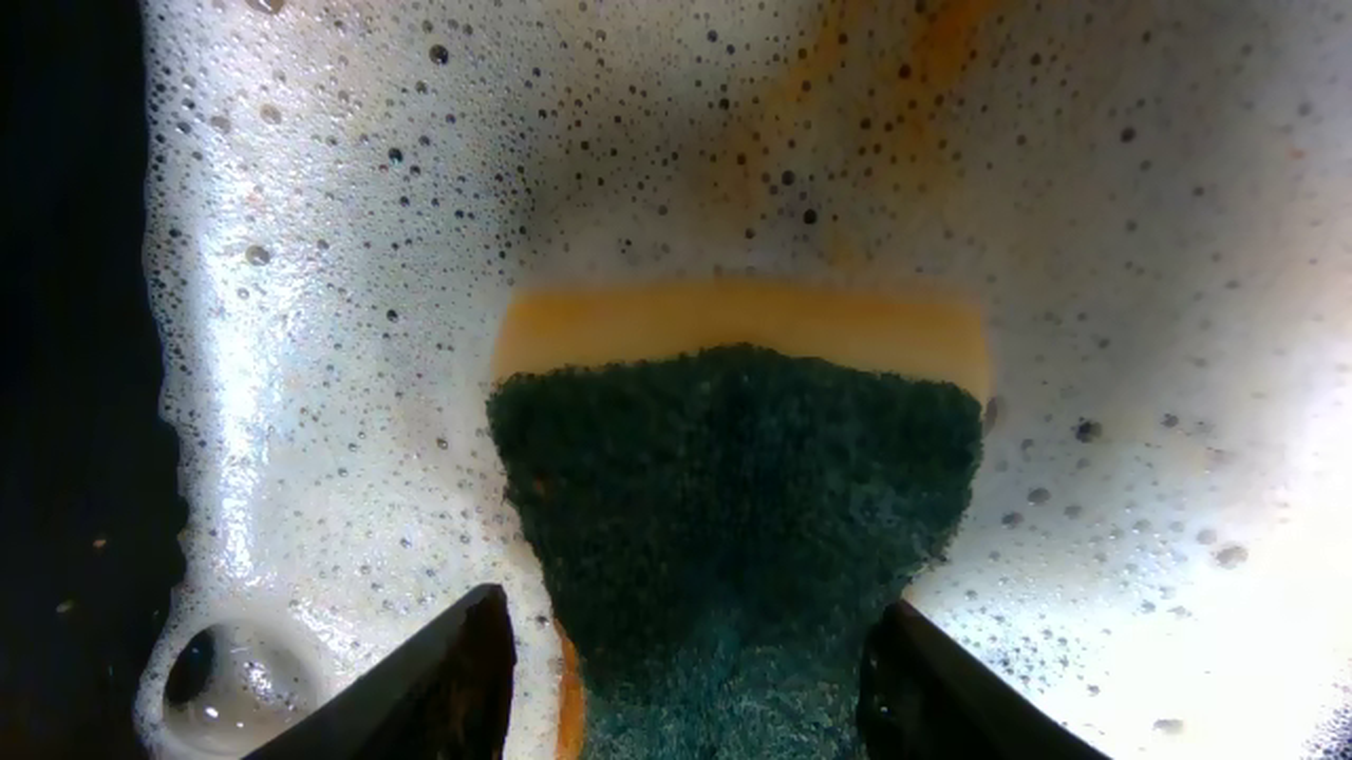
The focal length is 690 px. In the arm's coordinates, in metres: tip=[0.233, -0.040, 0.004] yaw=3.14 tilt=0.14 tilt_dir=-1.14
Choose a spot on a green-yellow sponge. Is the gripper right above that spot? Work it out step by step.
Green-yellow sponge: at (738, 486)
Where the gripper would land: (674, 623)
Error right in the image ≈ 0.007 m
Error up in the image ≈ 0.026 m
Image right, in the arm's axes = (cos(yaw), sin(yaw)) = (cos(3.14), sin(3.14)) = (-1.000, 0.002)
Image up, in the arm's axes = (-sin(yaw), cos(yaw)) = (-0.002, -1.000)
Move = error right × image right + error up × image up = 0.007 × (-1.000, 0.002) + 0.026 × (-0.002, -1.000) = (-0.007, -0.026) m
Target = tip + move = (0.233, -0.040) + (-0.007, -0.026) = (0.226, -0.066) m
Distance to move = √((-0.007)² + (-0.026)²) = 0.027 m
Lined up (within 0.02 m)? 0.027 ≥ 0.02, so no
